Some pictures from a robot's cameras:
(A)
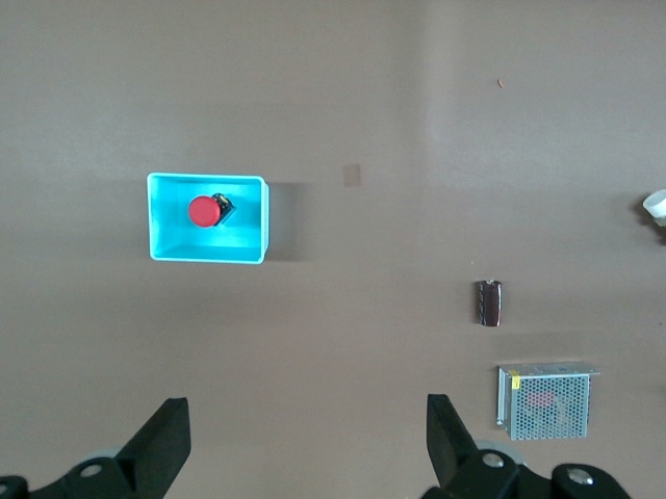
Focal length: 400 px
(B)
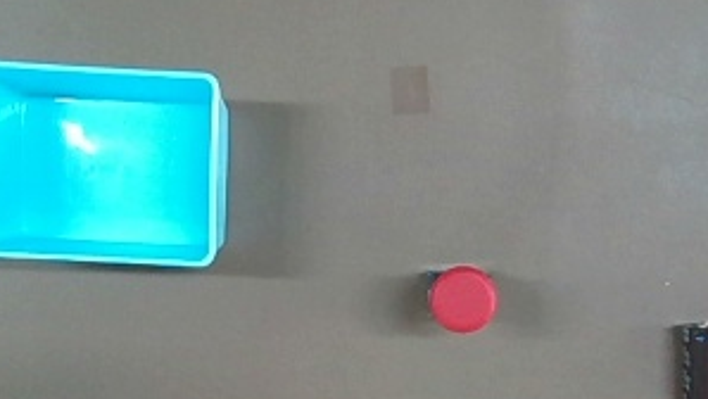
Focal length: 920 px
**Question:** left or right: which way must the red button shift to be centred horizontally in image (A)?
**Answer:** Right

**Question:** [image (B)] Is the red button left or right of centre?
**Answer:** Right

